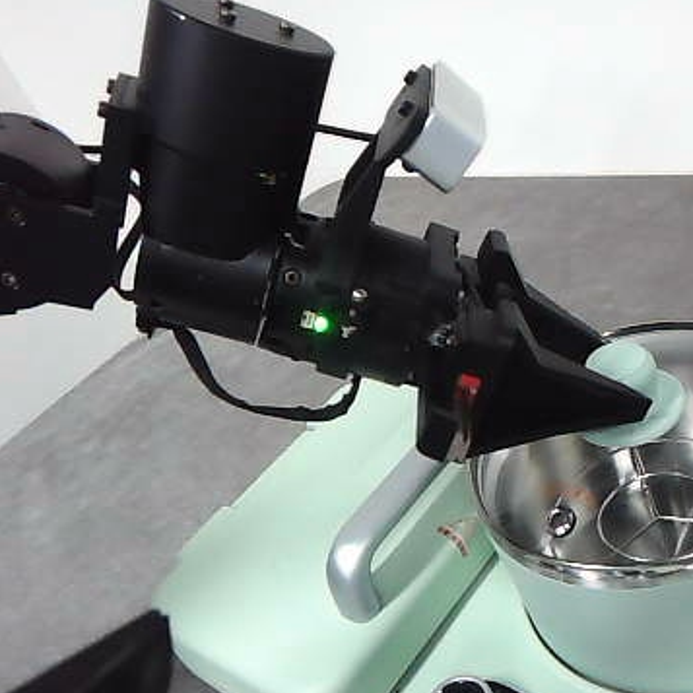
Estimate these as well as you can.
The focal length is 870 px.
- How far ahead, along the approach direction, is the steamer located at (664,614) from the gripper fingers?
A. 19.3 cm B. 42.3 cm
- A.
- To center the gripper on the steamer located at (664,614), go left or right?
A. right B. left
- A.
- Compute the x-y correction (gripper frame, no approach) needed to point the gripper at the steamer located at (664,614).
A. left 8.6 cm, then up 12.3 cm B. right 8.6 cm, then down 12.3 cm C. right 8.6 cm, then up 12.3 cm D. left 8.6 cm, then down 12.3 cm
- B.
